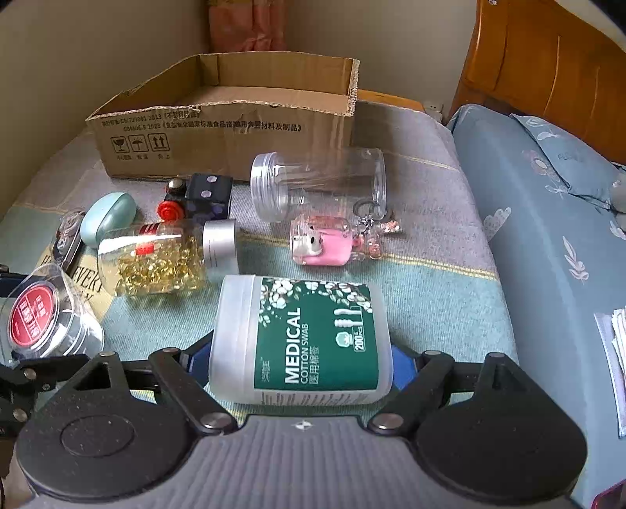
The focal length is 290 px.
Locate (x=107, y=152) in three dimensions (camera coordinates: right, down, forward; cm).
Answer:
(-19.8, -11.7, 22.6)

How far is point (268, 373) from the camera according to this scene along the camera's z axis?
0.11 m

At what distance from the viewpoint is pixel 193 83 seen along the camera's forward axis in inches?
14.29

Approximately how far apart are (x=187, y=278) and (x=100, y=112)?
21.5cm

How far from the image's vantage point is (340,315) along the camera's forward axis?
4.77 inches

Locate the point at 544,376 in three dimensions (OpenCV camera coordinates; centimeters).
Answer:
(40.2, 18.1, 34.0)

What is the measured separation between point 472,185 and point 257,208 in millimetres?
770

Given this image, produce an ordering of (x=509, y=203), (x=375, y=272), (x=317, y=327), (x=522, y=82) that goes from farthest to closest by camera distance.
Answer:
(x=522, y=82) → (x=509, y=203) → (x=375, y=272) → (x=317, y=327)

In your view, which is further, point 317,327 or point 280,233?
point 280,233

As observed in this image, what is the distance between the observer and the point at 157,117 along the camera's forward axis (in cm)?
19.6

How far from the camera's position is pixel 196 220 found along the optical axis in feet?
0.59

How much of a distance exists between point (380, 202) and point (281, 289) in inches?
5.21

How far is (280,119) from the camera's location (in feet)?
0.63

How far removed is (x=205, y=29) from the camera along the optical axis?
672 mm

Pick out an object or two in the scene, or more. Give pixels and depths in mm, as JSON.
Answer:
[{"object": "cotton swab tub", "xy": [305, 337], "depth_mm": 114}]

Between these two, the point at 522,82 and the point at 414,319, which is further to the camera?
the point at 522,82

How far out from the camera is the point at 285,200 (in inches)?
8.00

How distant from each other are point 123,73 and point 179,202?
1.853 ft
